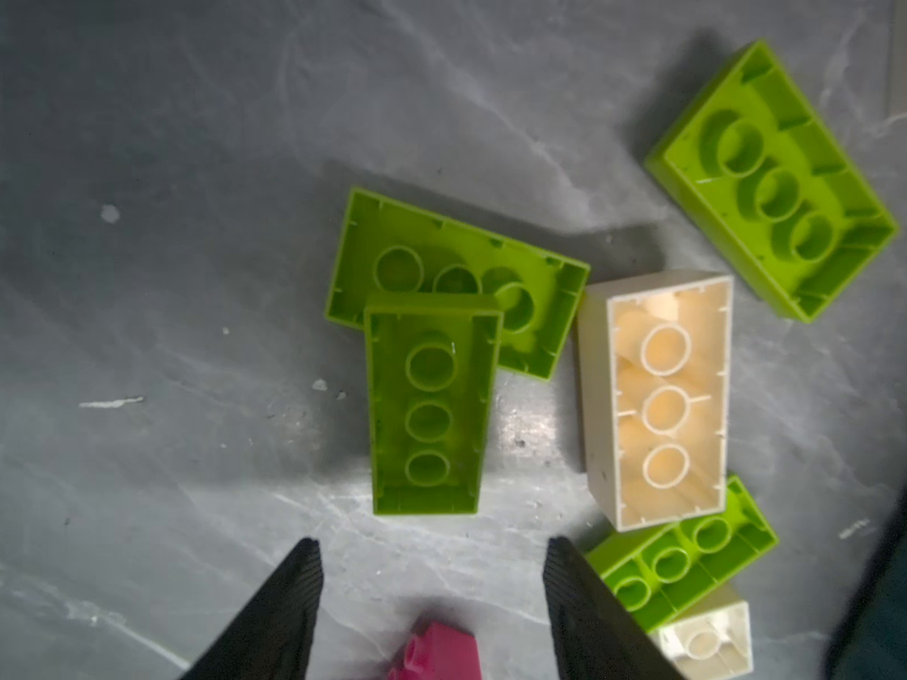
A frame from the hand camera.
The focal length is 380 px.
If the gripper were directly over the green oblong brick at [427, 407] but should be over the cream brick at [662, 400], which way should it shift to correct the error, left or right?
right
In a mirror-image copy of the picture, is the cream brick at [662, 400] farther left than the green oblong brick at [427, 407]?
yes
